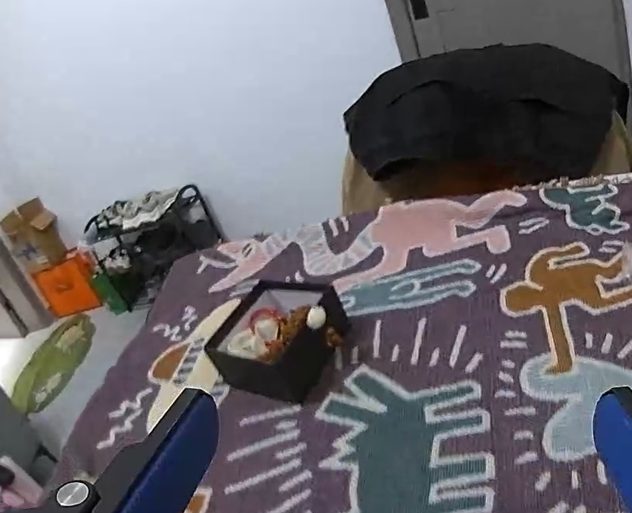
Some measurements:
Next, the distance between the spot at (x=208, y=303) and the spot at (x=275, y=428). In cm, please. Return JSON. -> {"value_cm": 28.1}
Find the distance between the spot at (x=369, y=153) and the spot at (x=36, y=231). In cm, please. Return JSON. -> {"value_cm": 231.8}
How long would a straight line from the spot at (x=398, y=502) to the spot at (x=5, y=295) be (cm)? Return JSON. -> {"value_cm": 310.1}
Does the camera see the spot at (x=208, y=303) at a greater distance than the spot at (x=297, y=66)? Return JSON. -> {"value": false}
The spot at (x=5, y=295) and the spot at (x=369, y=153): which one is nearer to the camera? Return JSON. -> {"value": "spot at (x=369, y=153)"}
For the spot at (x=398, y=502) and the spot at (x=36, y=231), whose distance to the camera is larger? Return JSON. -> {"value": "spot at (x=36, y=231)"}
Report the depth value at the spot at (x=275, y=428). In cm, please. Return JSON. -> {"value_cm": 43.5}
